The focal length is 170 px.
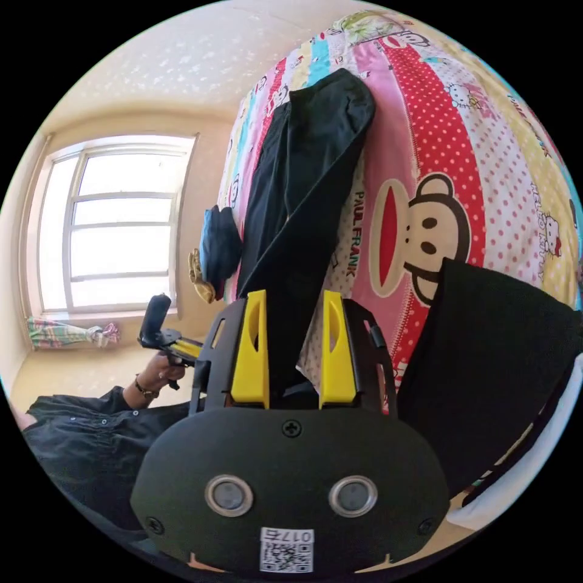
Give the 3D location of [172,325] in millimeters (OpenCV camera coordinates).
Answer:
(-1199, 291, 1491)

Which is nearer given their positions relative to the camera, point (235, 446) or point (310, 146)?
point (235, 446)

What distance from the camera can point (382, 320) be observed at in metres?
0.246

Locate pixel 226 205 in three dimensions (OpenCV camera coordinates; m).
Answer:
(-0.382, -0.546, 0.897)

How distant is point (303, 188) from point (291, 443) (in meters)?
0.452

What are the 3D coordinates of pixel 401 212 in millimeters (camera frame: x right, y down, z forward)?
(172, -129, 210)

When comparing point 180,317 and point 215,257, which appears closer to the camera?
point 215,257

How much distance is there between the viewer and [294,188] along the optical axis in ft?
1.233

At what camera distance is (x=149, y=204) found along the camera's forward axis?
48.35 inches

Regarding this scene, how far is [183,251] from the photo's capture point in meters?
1.385

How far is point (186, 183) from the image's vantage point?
47.32 inches

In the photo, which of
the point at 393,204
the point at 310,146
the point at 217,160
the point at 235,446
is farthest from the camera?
the point at 217,160

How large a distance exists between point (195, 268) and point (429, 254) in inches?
36.80

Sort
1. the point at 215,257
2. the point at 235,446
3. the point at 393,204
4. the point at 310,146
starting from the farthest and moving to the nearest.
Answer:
1. the point at 215,257
2. the point at 310,146
3. the point at 393,204
4. the point at 235,446

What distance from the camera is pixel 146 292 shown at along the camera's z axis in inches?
57.63

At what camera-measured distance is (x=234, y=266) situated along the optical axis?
75.2 centimetres

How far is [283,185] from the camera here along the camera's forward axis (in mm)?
424

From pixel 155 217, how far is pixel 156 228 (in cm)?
11.5

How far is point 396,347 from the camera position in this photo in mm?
225

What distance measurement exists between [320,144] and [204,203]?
144.2 centimetres

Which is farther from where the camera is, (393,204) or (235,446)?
(393,204)

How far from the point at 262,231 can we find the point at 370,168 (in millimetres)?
351

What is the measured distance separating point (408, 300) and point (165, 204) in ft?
6.725
